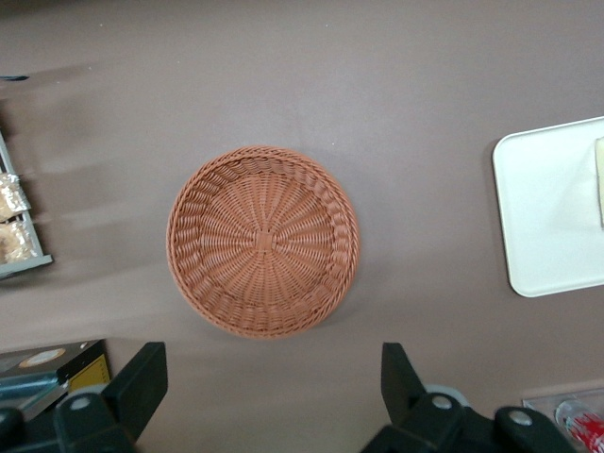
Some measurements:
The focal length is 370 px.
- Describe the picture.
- A round woven wicker item sits in the middle of a plain surface, with a white tray, some packaged items and dark gripper parts around the edges.
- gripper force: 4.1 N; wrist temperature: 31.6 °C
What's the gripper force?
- The gripper force is 4.1 N.
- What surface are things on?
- They are on a plain, smooth greyish surface.
- what depth is the surface at (263, 45) at
- That's 57.5 centimeters.
- What is the depth value of the basket at (262, 241)?
- Maybe 59.1 centimeters.
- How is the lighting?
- Fairly even, with soft shadows.
